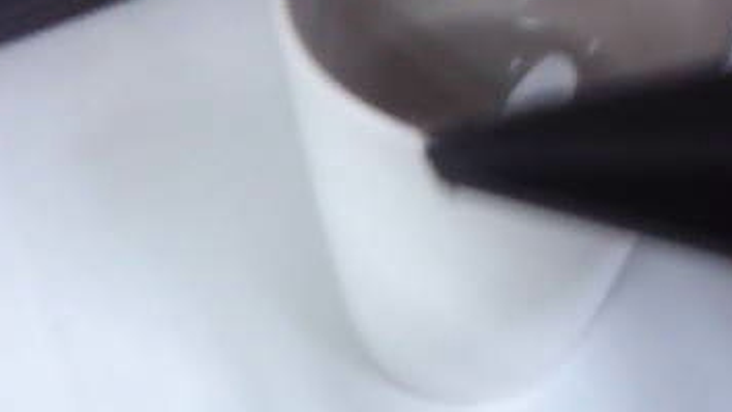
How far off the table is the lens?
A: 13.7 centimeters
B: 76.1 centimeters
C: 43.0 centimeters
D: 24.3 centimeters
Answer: D
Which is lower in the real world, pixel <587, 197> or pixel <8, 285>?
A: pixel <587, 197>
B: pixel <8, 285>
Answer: B
